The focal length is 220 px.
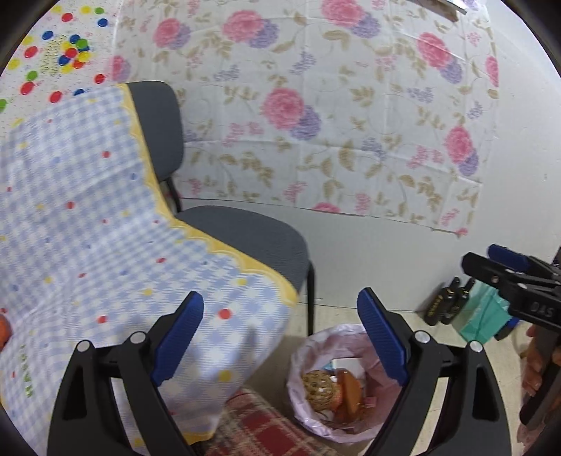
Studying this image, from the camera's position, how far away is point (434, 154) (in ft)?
1.47

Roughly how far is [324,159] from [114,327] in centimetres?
55.8

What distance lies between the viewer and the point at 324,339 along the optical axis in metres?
0.41

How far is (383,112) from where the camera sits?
1.396 feet

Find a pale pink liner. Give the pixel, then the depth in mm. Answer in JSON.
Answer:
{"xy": [316, 342], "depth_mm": 408}

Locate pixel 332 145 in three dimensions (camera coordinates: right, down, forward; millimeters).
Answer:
(131, -231, 501)

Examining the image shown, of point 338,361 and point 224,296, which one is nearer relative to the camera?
point 224,296

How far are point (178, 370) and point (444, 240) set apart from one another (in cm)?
77.4

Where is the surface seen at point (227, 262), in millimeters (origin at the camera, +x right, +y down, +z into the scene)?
(-79, 39, 320)

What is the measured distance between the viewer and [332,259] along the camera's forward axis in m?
0.69

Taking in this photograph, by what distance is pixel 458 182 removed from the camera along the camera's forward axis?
0.46 m

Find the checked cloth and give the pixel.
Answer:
[88, 228]

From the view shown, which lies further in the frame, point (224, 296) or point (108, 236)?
point (108, 236)

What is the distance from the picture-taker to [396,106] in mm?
408

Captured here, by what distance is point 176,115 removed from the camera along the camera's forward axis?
43.0 centimetres

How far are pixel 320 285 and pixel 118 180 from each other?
703mm

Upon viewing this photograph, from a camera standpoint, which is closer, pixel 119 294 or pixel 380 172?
pixel 119 294

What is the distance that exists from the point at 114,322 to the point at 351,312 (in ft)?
2.61

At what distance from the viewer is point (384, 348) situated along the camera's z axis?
2.90 inches
